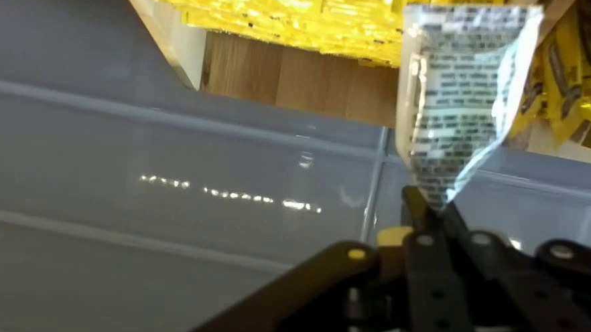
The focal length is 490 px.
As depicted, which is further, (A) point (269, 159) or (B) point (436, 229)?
(A) point (269, 159)

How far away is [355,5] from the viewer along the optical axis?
0.182 metres

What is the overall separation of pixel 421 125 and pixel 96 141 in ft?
1.071

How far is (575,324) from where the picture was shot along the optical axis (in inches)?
3.33

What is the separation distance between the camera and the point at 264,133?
1.252ft

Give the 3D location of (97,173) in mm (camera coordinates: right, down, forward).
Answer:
(-154, 6, 402)

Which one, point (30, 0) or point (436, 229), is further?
point (30, 0)

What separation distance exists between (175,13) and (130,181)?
18.0cm

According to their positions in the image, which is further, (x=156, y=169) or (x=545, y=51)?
(x=156, y=169)

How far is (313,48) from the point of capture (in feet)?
0.904

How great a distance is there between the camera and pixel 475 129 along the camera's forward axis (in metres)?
0.128

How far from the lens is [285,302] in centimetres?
10.2

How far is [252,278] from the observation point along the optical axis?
16.01 inches

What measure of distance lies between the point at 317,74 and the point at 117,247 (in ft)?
0.747

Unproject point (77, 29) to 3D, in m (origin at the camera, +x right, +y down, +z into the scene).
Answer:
(-0.162, -0.103, 0.382)

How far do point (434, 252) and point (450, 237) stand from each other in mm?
11

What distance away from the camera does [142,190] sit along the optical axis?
401 mm
